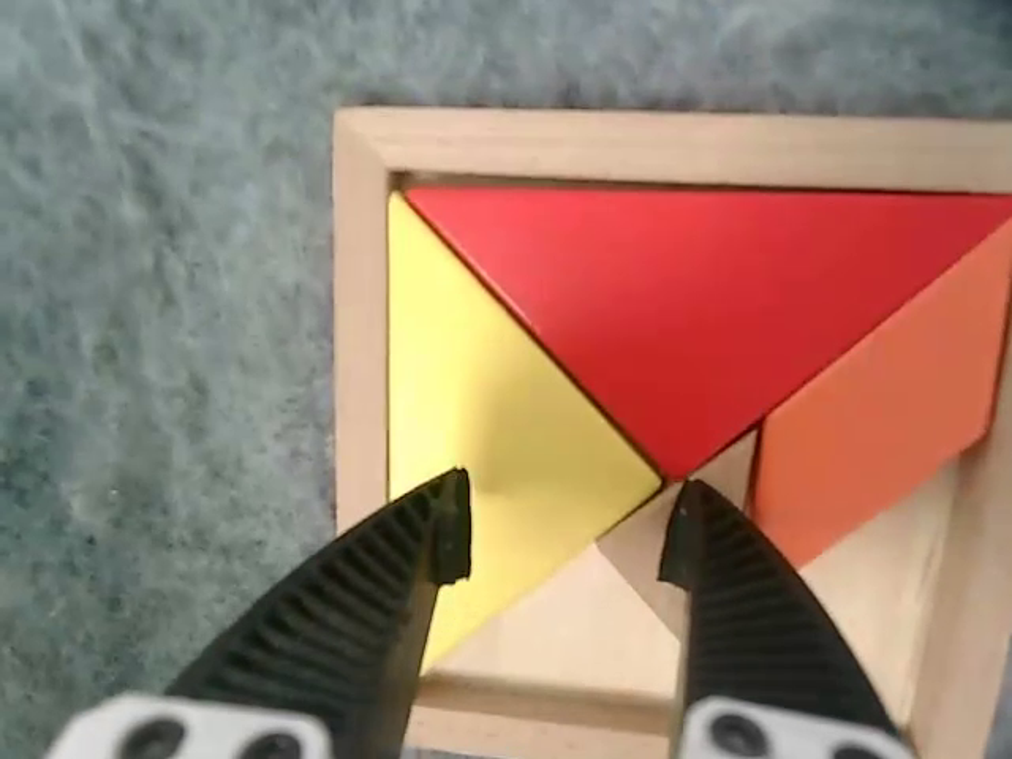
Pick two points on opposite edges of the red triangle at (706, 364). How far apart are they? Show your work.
Real size ≈ 4.3 cm
Endpoints: (705, 459), (710, 192)
Size in the image = √((710 - 705)² + (459 - 192)²) = 267 px
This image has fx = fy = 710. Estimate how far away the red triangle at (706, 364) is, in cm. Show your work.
Distance = focal length × real size / size in the image = 710 × 4.3 / 267 = 11.4 cm
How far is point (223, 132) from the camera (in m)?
0.12
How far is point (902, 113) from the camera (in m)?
0.11
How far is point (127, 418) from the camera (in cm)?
13.7
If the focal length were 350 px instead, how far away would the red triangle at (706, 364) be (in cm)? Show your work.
Distance = focal length × real size / size in the image = 350 × 4.3 / 267 = 5.6 cm
